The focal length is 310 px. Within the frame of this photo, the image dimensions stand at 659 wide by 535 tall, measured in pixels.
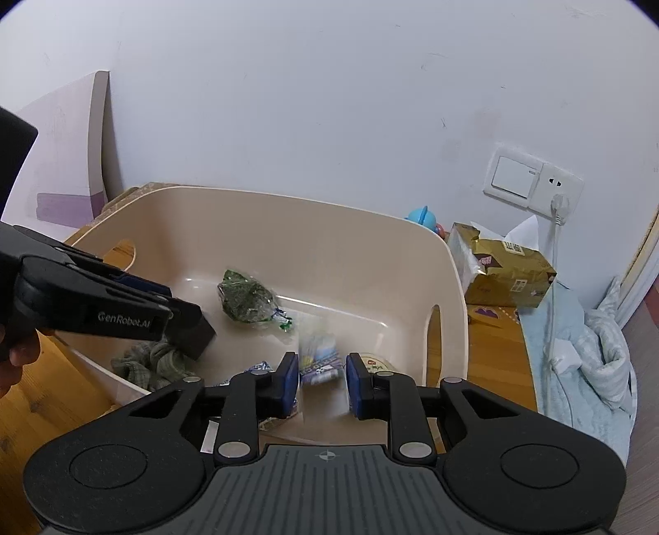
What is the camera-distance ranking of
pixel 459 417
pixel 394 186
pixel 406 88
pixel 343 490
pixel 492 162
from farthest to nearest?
pixel 394 186 → pixel 492 162 → pixel 406 88 → pixel 459 417 → pixel 343 490

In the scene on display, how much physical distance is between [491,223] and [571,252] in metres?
0.182

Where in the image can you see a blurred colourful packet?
(319,358)

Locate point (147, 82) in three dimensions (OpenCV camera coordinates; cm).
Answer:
(-36.3, -41.8, 43.2)

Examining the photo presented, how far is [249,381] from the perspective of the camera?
0.291 ft

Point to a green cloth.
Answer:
(155, 362)

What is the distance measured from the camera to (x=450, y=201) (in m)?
0.464

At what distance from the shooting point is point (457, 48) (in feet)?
1.010

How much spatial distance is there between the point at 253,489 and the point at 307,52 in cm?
51.1

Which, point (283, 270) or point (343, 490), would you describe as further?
point (283, 270)

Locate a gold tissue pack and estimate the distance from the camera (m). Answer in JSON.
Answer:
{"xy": [507, 272], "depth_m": 0.319}

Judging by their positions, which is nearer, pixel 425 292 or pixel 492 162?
pixel 425 292

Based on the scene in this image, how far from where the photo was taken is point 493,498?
0.129 feet

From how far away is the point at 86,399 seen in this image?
0.208 meters

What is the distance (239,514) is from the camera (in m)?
0.039

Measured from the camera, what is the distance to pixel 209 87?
0.430 meters

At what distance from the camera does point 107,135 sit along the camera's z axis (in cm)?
52.5

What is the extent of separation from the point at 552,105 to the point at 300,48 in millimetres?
398

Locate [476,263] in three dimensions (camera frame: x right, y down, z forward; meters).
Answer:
(0.173, -0.030, 0.328)

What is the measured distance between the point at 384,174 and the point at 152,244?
359mm
